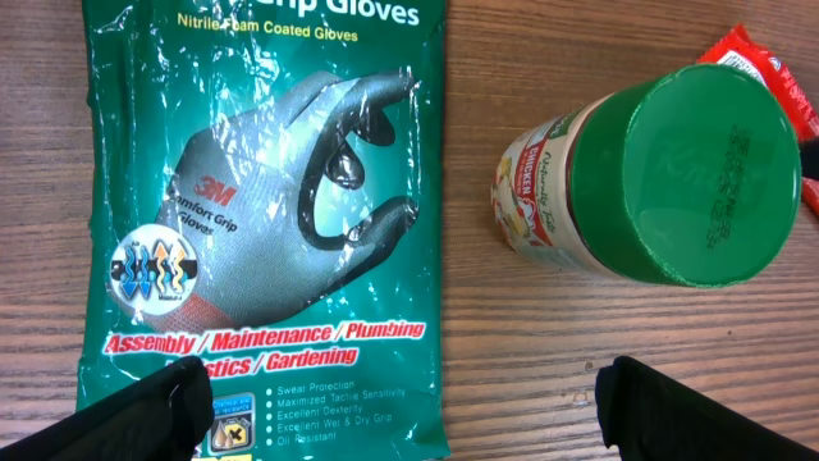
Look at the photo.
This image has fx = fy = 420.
[request] How far forward is the packet at 265,100, measured from the fingertips along where the gripper points? A rough figure will do.
[reply] ~0.09 metres
[request] From this vantage point, how far off is the green-lidded jar? A rough figure will do.
[reply] ~0.12 metres
[request] How much lateral travel brings the tool tip in line with the packet at 265,100? A rough figure will do.
[reply] left by 0.05 metres
[request] Shift needed to aim at the green-lidded jar, excluding any forward motion? A rough figure will do.
[reply] right by 0.07 metres, then up by 0.03 metres
